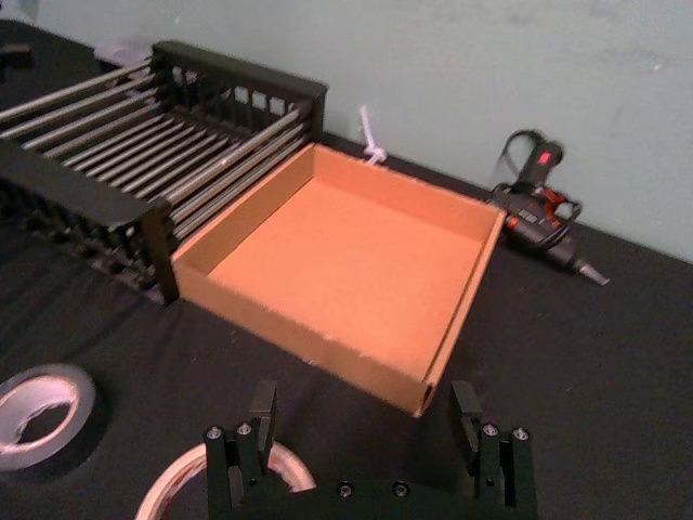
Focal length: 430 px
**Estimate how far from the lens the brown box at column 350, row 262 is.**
36.4cm from the camera.

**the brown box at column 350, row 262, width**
It's about 19.9cm across.

